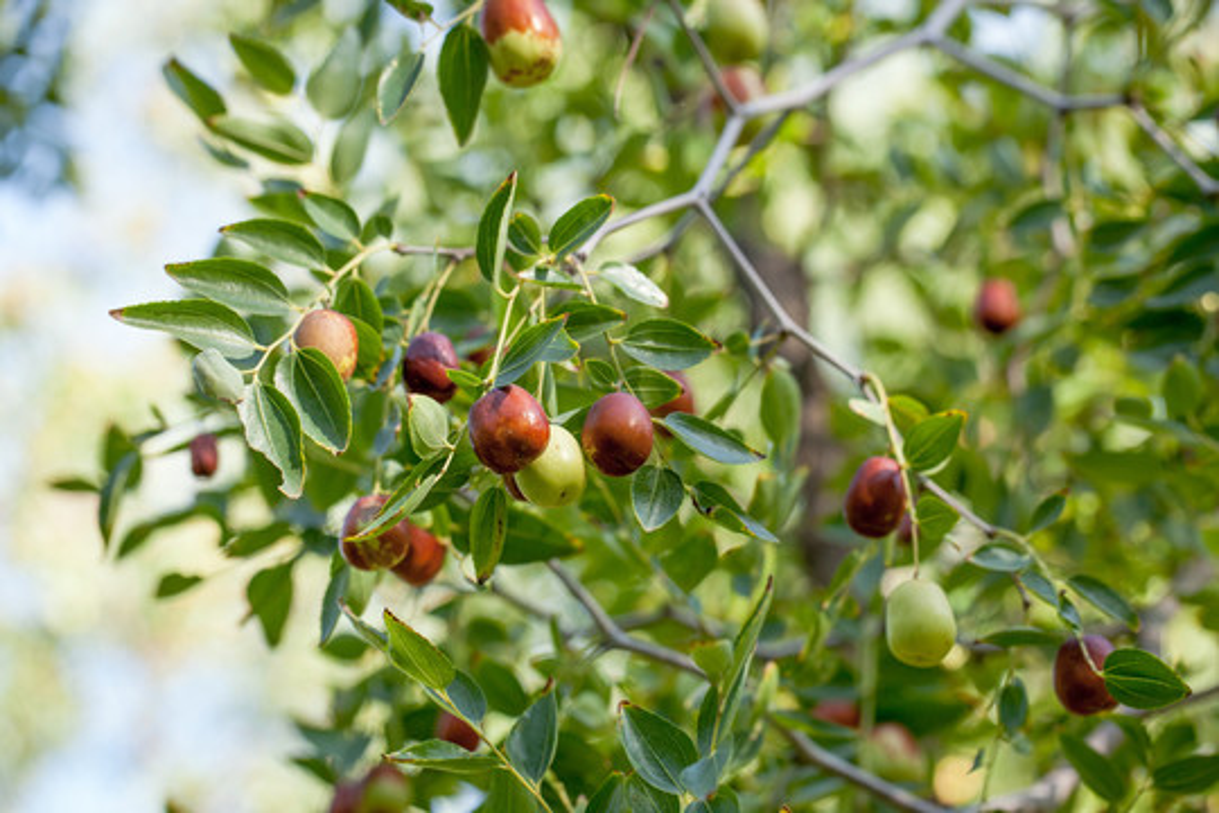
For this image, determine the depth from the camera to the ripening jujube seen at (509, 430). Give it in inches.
roughly 16.8 in

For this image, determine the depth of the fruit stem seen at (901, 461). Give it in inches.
roughly 19.8 in

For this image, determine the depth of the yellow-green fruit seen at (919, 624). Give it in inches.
roughly 19.2 in

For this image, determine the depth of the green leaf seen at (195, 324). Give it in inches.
roughly 17.7 in

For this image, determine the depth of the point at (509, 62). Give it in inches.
roughly 20.9 in

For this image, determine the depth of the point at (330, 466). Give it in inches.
roughly 23.0 in

